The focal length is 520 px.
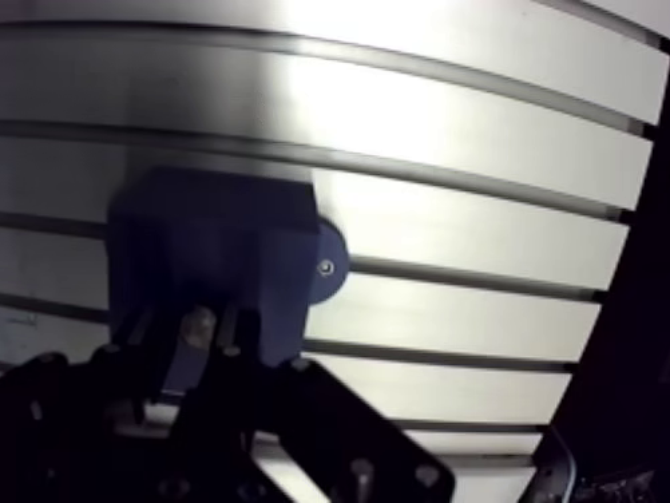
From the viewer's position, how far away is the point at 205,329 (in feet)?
0.558

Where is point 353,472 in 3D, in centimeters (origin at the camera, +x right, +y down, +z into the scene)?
(0.4, 4.3, 9.2)

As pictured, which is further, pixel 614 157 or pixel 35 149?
pixel 614 157

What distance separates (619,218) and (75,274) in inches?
12.01

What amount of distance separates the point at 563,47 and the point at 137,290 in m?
0.222

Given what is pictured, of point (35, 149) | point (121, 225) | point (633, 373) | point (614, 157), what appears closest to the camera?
point (121, 225)

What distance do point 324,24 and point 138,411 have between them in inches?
6.80

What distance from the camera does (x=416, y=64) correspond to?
0.227 m

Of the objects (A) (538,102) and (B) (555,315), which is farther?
(B) (555,315)

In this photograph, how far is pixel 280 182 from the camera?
229mm

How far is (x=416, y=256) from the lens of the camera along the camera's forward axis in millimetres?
255

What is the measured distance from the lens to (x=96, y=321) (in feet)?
0.853

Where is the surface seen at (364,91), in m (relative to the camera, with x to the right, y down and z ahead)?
(0.014, -0.072, 0.223)

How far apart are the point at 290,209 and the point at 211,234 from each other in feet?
0.119

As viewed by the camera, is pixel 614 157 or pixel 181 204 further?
pixel 614 157

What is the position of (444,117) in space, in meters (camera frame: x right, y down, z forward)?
(0.052, -0.063, 0.230)

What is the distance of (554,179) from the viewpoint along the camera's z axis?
0.807ft

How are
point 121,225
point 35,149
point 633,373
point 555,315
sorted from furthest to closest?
point 633,373
point 555,315
point 35,149
point 121,225

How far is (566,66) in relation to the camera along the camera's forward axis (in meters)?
0.223

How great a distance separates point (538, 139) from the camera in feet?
0.779

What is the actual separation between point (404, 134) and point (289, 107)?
0.054 meters

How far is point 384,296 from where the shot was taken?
0.862 feet

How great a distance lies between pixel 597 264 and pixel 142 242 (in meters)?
0.237
